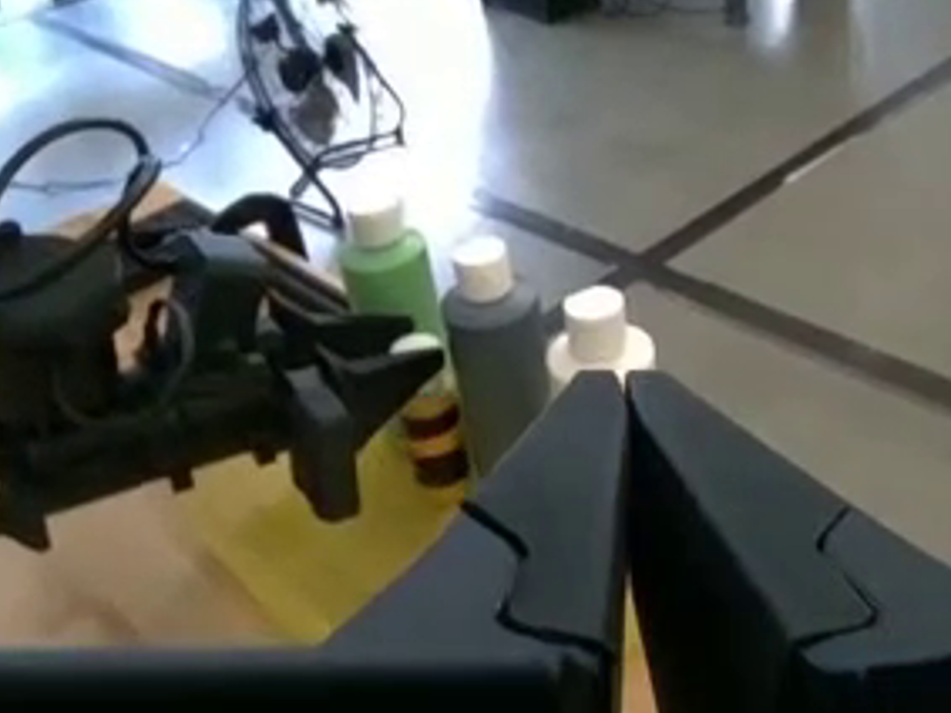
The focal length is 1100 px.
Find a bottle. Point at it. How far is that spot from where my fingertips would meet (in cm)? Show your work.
Where the fingertips would meet: pixel (645, 423), depth ≈ 10.9 cm
Bottle: pixel (599, 344), depth ≈ 48.0 cm
Ahead = object depth - fingertip depth = 48.0 - 10.9 = 37.1 cm
Right of the fingertips ≈ 1.6 cm
Down from the fingertips ≈ 2.9 cm
Total distance = √(ahead² + right² + down²) = √(37.1² + 1.6² + 2.9²) = 37.2 cm
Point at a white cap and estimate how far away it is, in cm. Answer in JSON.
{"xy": [482, 253], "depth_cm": 54.1}
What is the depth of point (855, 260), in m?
2.27
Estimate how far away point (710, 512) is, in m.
0.07
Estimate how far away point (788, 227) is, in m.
2.43
